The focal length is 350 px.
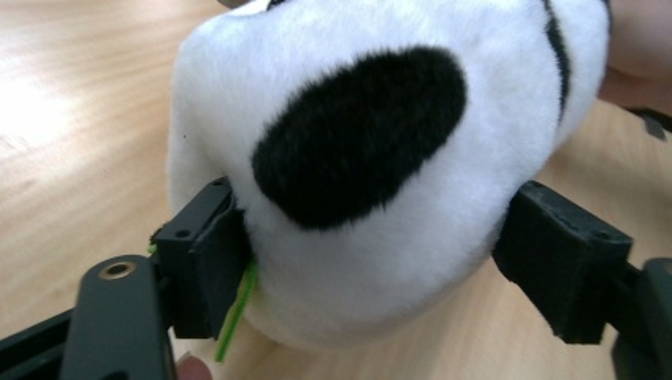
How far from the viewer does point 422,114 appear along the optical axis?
74 mm

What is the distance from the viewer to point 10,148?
169 mm

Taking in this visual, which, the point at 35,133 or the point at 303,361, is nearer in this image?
the point at 303,361

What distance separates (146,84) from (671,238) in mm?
407

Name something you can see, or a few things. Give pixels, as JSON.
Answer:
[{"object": "green strand", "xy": [236, 304]}]

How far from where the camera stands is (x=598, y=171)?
0.311 metres

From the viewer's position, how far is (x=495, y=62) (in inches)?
3.42

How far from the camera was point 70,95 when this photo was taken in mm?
202

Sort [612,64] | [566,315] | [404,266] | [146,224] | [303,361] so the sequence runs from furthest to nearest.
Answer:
[612,64], [146,224], [303,361], [404,266], [566,315]

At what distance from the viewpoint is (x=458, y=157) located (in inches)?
3.17

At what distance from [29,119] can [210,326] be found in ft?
0.617

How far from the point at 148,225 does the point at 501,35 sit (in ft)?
0.529

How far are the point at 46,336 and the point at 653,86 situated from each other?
32.2cm

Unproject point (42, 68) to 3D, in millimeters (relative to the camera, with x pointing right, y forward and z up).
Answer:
(-180, 209, 75)

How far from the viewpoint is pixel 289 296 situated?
4.18 inches

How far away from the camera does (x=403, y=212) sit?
7.8 centimetres

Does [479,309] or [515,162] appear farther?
[479,309]

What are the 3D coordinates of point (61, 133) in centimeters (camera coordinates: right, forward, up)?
(-14.7, 18.2, 3.0)
